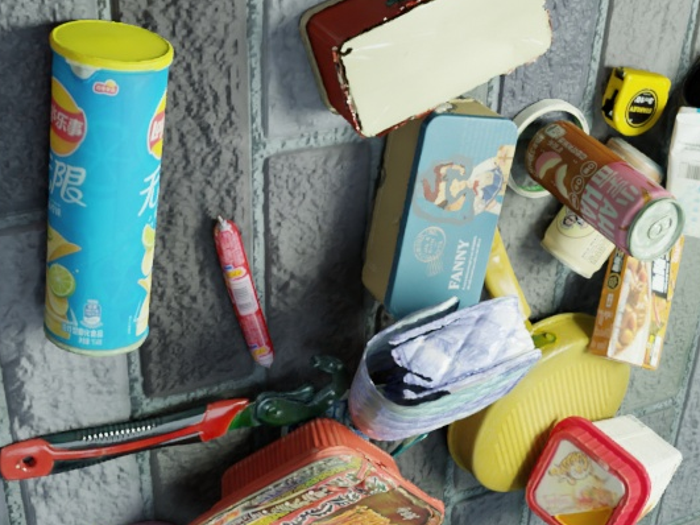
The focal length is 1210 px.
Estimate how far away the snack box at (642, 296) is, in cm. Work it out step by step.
Edge pixels: (677, 240), (647, 369)
Actual size ~ 12.3 cm
Size in pixels = sqrt((677 - 647)**2 + (369 - 240)**2) = 132 px
Depth = focal length * actual size / size in pixels = 1210 * 12.3 / 132 = 112.8 cm
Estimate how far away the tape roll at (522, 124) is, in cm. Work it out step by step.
Edge pixels: (547, 98), (547, 196)
Actual size ~ 8.2 cm
Size in pixels = 196 - 98 = 98 px
Depth = focal length * actual size / size in pixels = 1210 * 8.2 / 98 = 101.2 cm
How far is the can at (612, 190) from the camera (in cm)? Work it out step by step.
Edge pixels: (533, 134), (674, 244)
Actual size ~ 14.2 cm
Size in pixels = sqrt((674 - 533)**2 + (244 - 134)**2) = 179 px
Depth = focal length * actual size / size in pixels = 1210 * 14.2 / 179 = 96.0 cm
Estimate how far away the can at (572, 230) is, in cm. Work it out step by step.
Edge pixels: (641, 152), (563, 264)
Actual size ~ 12.0 cm
Size in pixels = sqrt((641 - 563)**2 + (264 - 152)**2) = 136 px
Depth = focal length * actual size / size in pixels = 1210 * 12.0 / 136 = 106.8 cm
